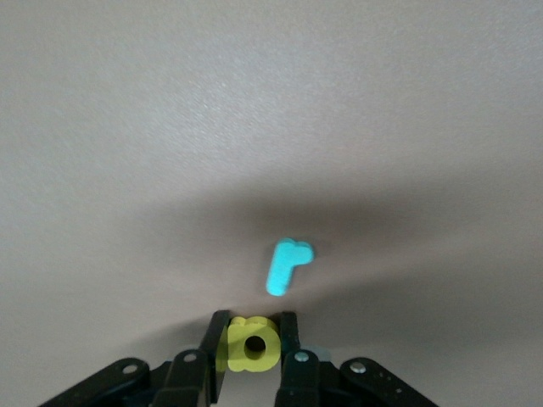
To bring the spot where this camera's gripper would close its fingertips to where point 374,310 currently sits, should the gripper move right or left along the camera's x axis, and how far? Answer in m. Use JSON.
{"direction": "right", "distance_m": 0.058}

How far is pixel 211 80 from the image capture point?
0.471 ft

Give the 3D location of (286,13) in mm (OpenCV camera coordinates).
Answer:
(5, -83, 140)

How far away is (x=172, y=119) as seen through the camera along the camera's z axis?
146 mm

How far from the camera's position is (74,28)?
0.463 feet

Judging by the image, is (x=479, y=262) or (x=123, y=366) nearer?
(x=123, y=366)

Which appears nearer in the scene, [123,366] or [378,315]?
[123,366]

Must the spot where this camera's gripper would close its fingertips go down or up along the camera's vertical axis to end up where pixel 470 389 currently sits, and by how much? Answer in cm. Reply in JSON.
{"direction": "down", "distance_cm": 2.8}

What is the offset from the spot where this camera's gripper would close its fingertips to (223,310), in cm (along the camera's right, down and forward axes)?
(-1.4, -1.3, -0.7)

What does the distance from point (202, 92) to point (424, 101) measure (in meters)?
0.098

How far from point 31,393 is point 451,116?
242 mm

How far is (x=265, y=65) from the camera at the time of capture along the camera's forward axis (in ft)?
0.467

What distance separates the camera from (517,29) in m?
0.139

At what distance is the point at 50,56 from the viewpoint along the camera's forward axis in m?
0.143

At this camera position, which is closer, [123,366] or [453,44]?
[123,366]

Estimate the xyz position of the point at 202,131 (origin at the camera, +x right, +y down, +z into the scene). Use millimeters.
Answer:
(-32, -34, 147)

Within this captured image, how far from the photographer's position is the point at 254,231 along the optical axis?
15.2 centimetres

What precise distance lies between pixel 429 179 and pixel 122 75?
0.145 m

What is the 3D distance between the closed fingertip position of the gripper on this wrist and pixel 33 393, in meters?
0.115

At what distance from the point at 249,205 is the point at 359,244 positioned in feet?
0.178

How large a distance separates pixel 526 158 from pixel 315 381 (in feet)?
0.440

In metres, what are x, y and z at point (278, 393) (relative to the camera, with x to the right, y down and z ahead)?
(0.001, 0.052, 0.091)

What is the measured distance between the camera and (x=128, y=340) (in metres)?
0.160

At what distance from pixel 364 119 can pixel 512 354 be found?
0.444 feet

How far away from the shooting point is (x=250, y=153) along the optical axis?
148mm
